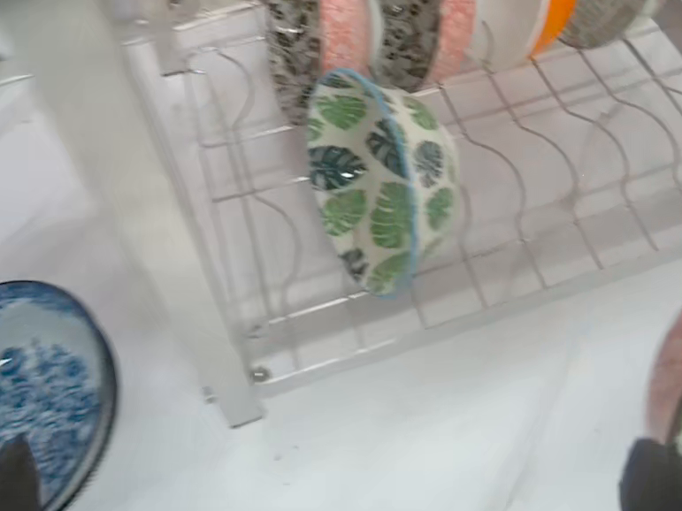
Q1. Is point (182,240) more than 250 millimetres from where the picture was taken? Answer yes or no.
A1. no

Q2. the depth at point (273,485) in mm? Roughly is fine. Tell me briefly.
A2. About 358 millimetres from the camera.

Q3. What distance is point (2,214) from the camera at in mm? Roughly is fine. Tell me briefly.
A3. Its depth is about 420 millimetres.

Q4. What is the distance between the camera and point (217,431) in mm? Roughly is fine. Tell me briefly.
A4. Maybe 369 millimetres.

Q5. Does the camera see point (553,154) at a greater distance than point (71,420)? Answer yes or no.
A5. yes

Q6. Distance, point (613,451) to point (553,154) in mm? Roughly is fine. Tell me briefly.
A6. Around 189 millimetres, point to point.

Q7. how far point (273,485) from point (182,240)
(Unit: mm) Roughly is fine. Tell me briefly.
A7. Roughly 216 millimetres in a straight line.

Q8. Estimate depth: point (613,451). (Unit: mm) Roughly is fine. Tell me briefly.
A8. I'd say 369 millimetres.

